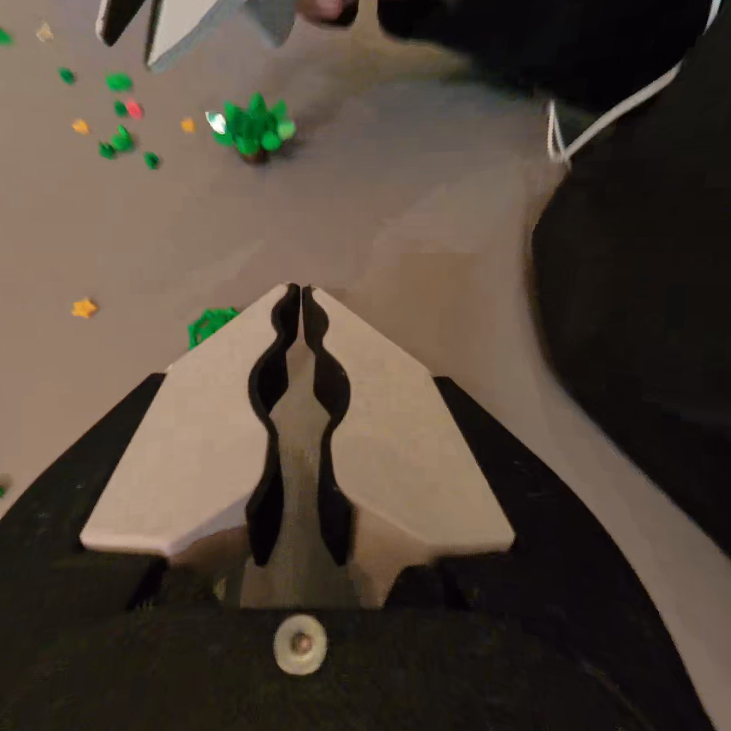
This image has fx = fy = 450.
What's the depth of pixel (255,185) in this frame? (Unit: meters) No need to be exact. Its depth is about 0.25 meters.
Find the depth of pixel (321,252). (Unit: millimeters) 234 millimeters or so.
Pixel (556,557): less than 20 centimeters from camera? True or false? True.
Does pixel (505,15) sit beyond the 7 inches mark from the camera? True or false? True.
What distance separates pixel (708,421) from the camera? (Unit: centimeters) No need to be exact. 16 centimeters or so.
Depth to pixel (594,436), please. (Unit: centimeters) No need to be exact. It's roughly 21 centimeters from the lens.
